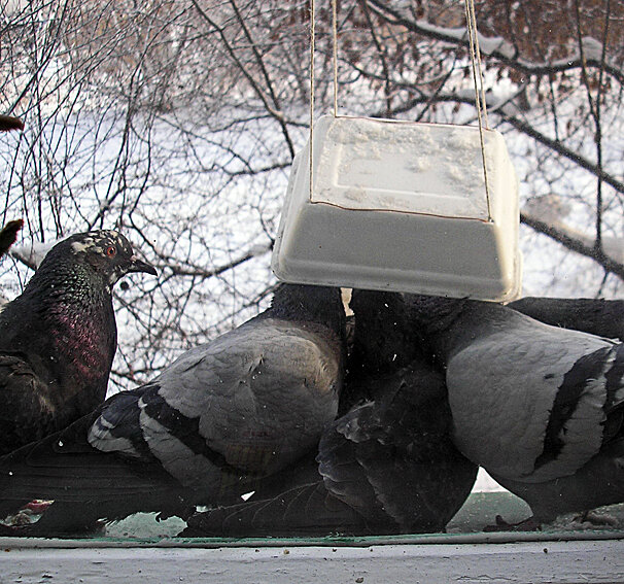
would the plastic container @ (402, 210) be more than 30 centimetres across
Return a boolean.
false
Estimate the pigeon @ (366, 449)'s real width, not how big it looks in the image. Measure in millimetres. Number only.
95
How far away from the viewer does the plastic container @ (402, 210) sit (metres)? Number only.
0.612
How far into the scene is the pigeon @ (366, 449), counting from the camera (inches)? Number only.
25.8
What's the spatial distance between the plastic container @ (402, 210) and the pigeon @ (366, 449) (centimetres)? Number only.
15.4
